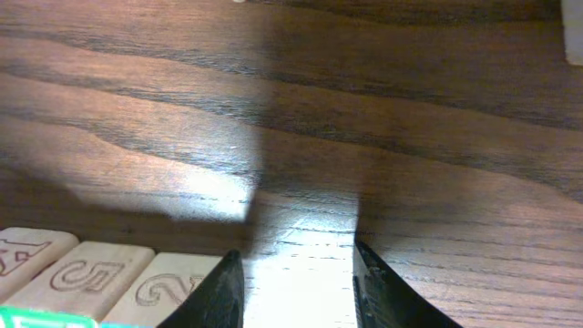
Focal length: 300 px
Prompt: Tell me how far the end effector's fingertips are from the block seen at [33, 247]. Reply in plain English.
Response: That's about 8.8cm.

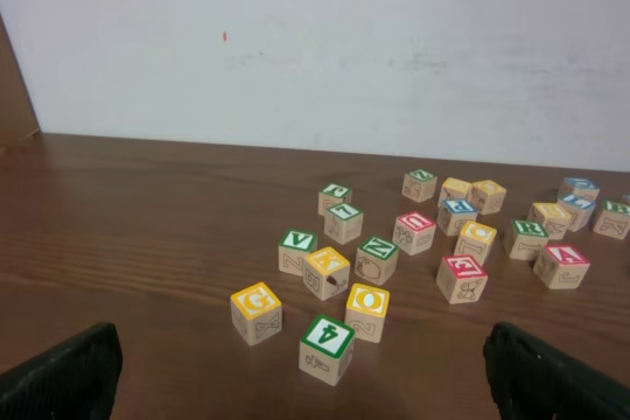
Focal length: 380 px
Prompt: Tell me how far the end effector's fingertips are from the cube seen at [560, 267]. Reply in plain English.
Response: That's about 33.6cm.

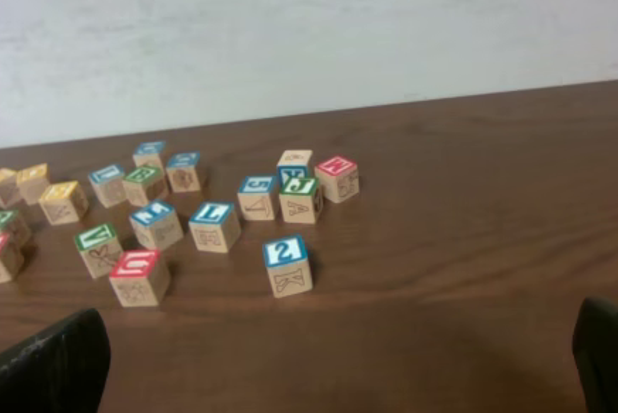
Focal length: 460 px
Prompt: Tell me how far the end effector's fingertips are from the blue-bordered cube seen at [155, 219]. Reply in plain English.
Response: That's about 32.8cm.

